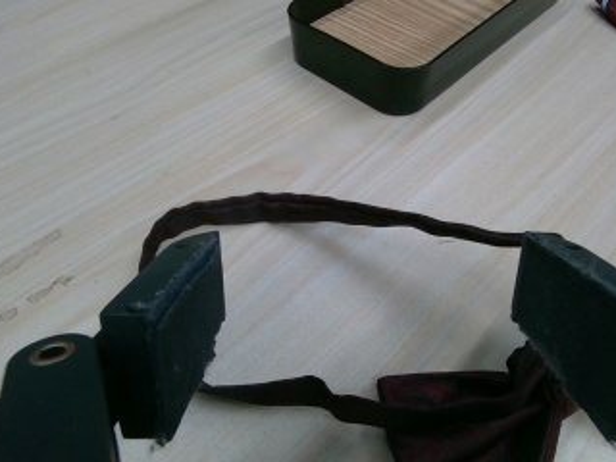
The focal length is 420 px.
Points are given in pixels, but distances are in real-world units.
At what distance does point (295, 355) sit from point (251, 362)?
0.017 metres

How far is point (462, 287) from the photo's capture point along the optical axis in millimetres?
169

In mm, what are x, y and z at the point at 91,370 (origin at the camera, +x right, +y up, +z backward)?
(-30, -20, -60)

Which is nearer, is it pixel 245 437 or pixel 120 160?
pixel 245 437

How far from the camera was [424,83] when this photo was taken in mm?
218

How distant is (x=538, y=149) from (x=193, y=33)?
0.231 metres

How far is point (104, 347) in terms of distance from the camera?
2.67 inches

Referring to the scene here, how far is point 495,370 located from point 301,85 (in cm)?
18.6

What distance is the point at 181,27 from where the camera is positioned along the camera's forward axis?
0.292 metres

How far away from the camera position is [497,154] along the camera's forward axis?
0.211 meters

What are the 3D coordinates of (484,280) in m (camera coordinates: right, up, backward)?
(0.074, -0.021, -0.171)

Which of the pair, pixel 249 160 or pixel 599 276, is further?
pixel 249 160

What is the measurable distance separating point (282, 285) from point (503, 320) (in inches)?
3.55

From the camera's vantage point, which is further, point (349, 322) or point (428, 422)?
point (349, 322)

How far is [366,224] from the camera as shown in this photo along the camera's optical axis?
185mm

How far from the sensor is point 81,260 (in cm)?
18.7

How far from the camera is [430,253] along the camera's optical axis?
18.0 cm

